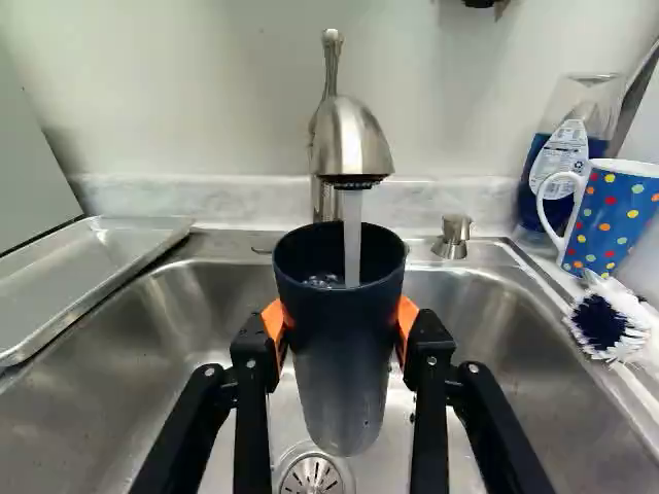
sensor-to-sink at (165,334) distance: 14.9 in
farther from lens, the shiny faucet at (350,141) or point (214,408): the shiny faucet at (350,141)
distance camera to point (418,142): 16.4 in
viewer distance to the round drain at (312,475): 13.0 in
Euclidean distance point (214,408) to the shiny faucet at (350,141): 6.1 in
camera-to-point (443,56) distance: 13.9 in
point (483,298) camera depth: 13.7 in
